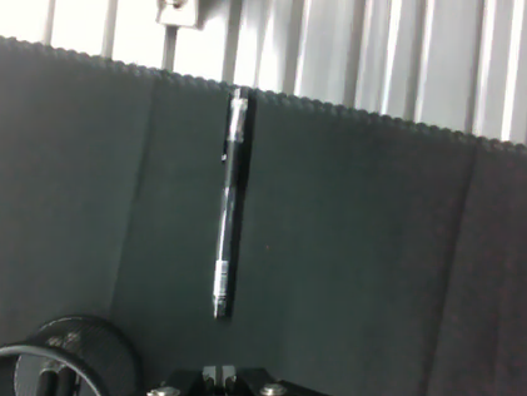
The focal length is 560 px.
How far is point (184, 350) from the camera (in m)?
0.361
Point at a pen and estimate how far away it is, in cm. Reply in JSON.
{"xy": [227, 206], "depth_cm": 36.5}
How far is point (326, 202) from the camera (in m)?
0.365
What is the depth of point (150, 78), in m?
0.368
